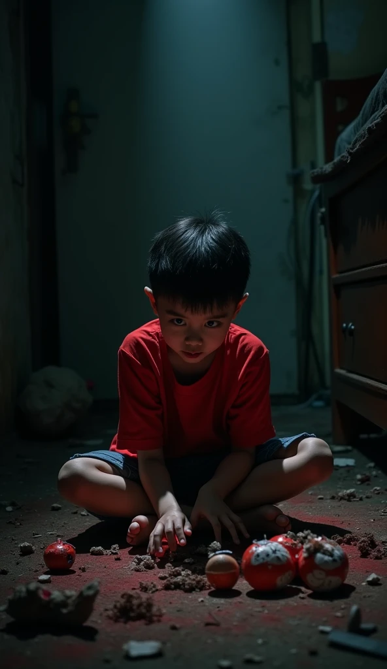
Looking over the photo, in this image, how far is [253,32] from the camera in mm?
4211

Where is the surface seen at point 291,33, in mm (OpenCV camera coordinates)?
(599, -1831, 4227)

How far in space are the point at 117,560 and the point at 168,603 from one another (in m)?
0.32

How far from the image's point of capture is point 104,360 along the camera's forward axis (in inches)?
168

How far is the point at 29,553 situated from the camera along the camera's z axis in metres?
1.61

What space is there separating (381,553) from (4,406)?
7.03 feet

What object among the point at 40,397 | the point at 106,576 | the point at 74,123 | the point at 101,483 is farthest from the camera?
the point at 74,123

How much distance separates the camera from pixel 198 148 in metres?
4.27

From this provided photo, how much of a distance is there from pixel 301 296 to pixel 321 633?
3.38 metres

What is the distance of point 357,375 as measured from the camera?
2.51 meters

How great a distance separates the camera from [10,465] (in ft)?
9.02

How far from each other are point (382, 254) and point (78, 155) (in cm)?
265

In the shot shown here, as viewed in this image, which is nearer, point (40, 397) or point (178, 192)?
point (40, 397)

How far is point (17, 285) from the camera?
142 inches

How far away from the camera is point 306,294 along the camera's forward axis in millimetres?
4332

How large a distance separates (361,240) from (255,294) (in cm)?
194

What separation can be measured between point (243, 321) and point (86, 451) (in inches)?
66.0

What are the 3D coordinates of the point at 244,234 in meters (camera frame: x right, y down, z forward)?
(0.32, -0.62, 4.30)

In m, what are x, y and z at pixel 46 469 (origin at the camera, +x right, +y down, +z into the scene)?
(-0.57, 0.52, 2.66)

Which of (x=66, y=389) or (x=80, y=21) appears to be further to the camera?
(x=80, y=21)

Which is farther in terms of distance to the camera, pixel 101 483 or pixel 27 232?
pixel 27 232

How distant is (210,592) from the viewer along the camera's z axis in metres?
1.29

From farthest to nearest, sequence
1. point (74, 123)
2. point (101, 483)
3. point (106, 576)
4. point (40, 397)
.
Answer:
point (74, 123) > point (40, 397) > point (101, 483) > point (106, 576)
